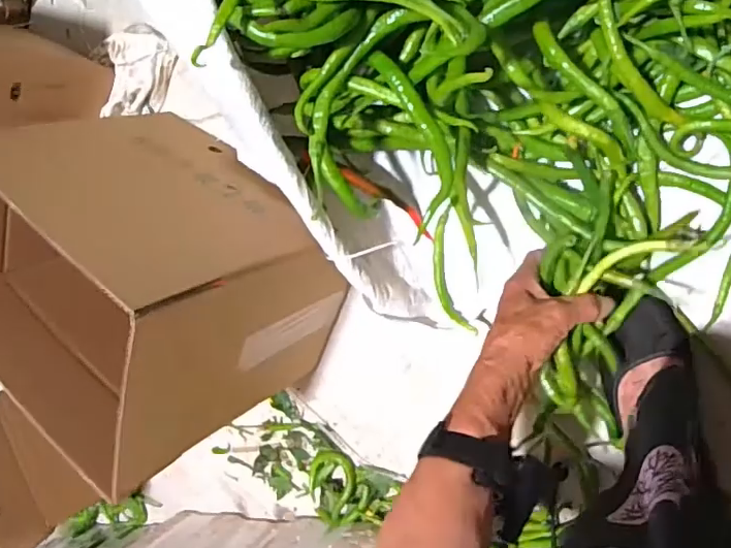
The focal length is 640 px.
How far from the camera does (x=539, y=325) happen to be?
0.469m

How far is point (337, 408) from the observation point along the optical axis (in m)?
0.751

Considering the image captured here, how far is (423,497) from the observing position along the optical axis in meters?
0.393

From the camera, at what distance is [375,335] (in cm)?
70.8

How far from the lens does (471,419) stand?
1.420ft

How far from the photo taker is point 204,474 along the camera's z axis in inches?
35.98
